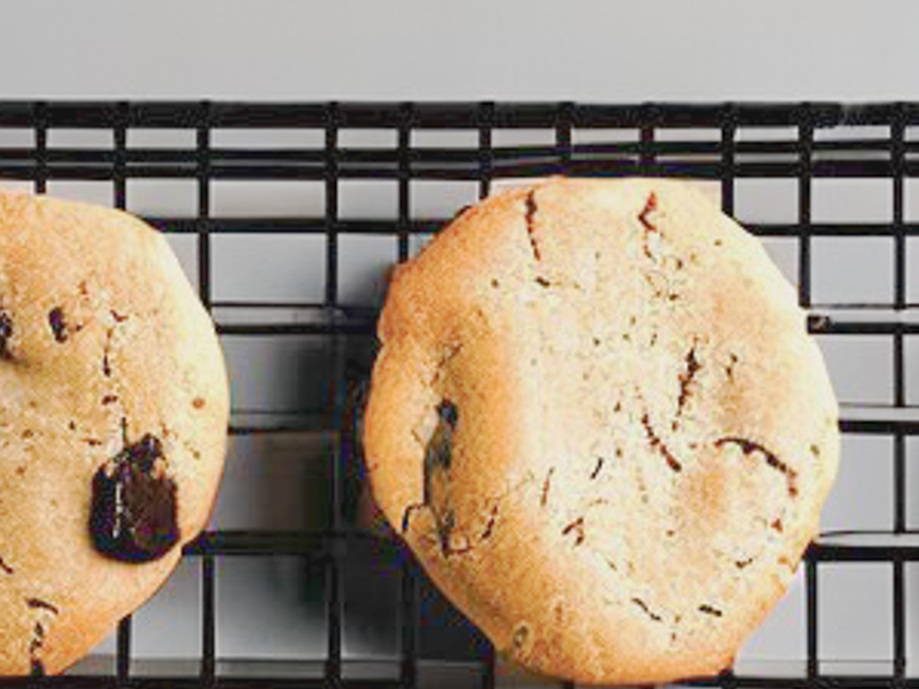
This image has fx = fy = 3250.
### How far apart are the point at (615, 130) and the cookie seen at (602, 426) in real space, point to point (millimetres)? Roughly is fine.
About 45 mm.

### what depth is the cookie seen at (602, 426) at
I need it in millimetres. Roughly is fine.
The depth is 453 mm.

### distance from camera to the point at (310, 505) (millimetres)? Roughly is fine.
Roughly 468 mm from the viewpoint.

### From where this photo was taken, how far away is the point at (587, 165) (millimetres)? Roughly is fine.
Its depth is about 465 mm.

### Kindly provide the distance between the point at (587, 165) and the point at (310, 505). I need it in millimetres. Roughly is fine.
About 63 mm, straight-line.

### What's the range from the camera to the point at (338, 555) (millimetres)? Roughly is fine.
I'd estimate 465 mm.

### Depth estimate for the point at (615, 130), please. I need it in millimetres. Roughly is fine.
It's 466 mm away.

